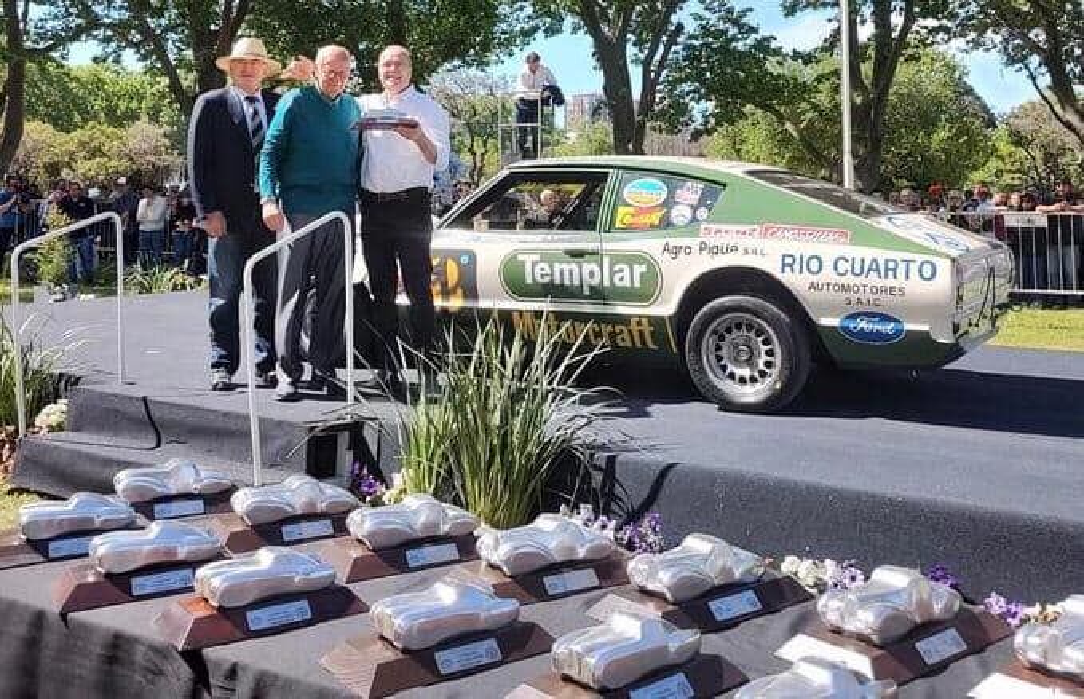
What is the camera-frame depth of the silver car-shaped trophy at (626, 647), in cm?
246.5
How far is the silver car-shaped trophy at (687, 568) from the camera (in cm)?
315.4
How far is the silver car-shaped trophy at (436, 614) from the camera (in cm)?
268.8
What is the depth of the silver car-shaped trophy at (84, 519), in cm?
357.8
